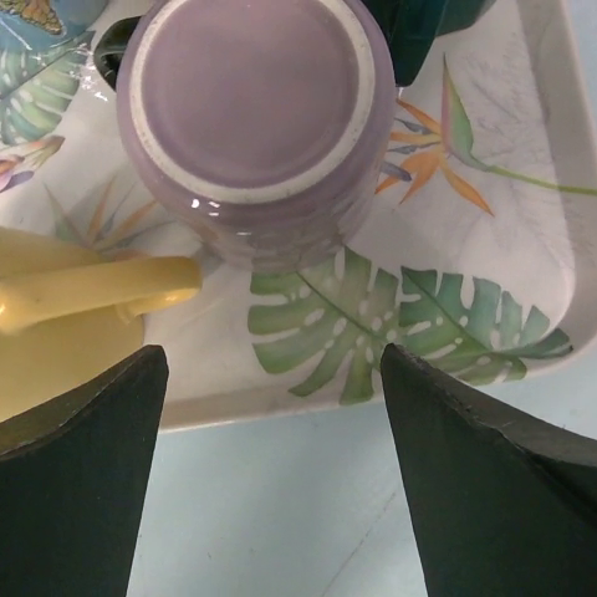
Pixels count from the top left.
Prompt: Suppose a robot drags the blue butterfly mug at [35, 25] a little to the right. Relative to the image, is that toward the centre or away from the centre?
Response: Toward the centre.

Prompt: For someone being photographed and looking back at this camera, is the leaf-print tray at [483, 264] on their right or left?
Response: Left.

